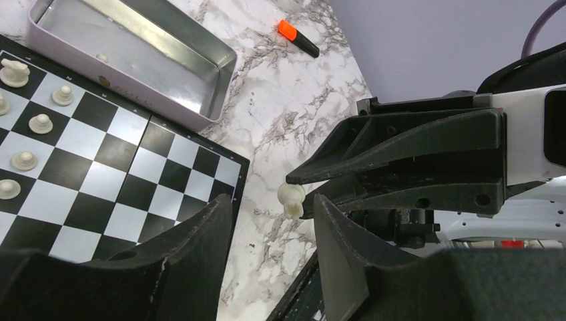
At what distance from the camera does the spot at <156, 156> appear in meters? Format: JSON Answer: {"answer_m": 0.320}
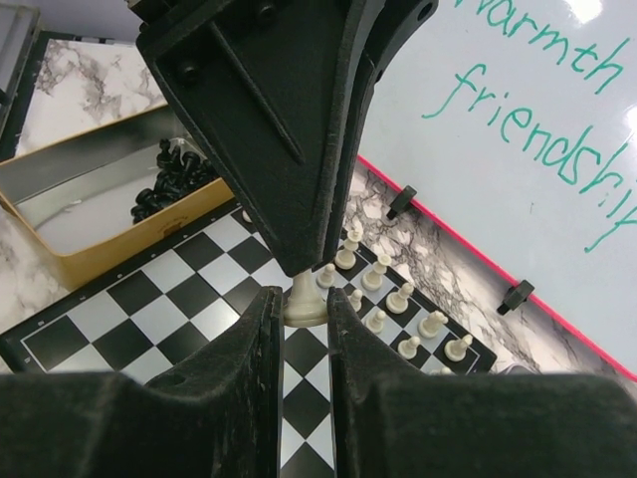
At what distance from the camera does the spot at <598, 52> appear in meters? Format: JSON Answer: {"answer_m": 0.401}
